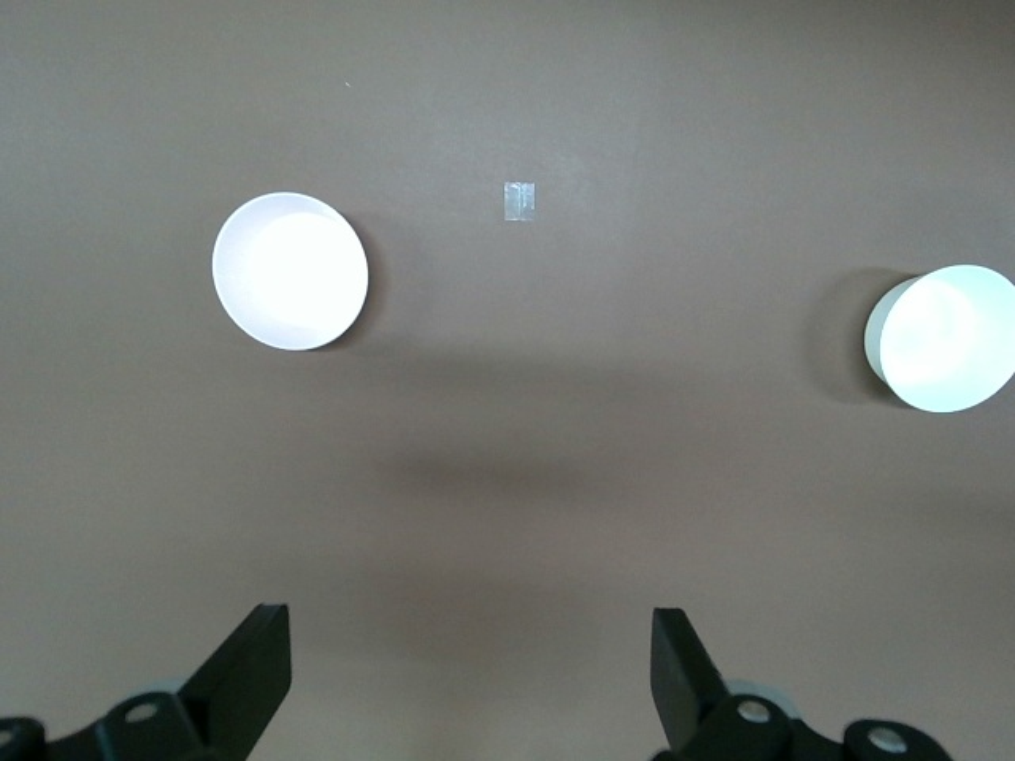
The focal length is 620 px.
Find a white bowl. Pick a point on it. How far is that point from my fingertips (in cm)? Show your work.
Where the fingertips would meet: at (473, 619), depth ~ 16.4 cm
White bowl: at (287, 260), depth ~ 50.7 cm
Forward = object depth - fingertip depth = 50.7 - 16.4 = 34.3 cm
Right of the fingertips ~ -17.5 cm
Down from the fingertips ~ -16.7 cm
Total distance = sqrt(forward**2 + right**2 + down**2) = sqrt(34.3**2 + (-17.5)**2 + (-16.7)**2) = 42.0 cm
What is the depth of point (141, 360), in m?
0.53
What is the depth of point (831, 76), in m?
0.48
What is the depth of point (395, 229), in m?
0.51
